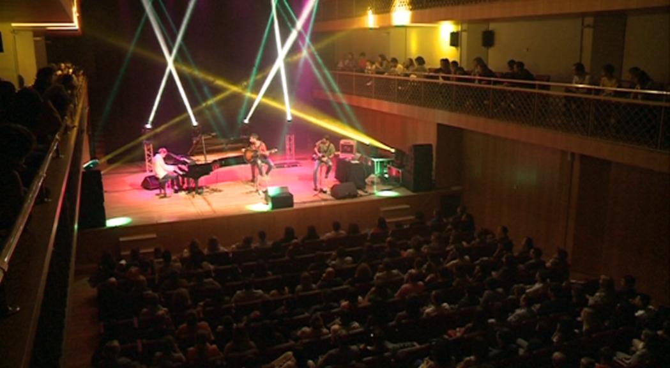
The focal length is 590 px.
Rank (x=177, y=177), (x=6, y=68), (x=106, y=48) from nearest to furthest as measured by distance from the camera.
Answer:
(x=6, y=68), (x=177, y=177), (x=106, y=48)

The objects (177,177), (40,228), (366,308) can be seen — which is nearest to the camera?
(40,228)

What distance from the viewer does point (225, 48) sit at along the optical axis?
21.0 metres

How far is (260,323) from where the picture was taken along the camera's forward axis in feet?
23.8

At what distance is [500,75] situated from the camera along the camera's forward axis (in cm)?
1396

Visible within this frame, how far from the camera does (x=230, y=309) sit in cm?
821

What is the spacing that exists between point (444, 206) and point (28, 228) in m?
13.4

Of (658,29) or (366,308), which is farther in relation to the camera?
(658,29)

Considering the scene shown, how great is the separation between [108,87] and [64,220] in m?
14.4

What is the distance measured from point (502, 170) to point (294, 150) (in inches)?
356

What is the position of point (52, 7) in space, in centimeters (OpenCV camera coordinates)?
(-369, -230, 772)

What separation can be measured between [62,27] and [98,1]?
7105mm

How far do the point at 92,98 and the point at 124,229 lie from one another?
8276 mm

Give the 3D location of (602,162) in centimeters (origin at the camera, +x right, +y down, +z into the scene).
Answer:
(542, -43, 1200)

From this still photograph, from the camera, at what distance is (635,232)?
452 inches

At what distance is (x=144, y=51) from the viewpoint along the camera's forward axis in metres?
19.8

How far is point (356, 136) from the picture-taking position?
21.9 metres

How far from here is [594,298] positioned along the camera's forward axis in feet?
27.5

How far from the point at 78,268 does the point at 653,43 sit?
12.7m

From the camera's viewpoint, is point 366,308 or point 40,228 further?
point 366,308

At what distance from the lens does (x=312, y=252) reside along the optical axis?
36.3 feet

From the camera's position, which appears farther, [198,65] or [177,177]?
[198,65]

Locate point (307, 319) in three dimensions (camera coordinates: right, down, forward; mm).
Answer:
(-368, 1817, 7934)
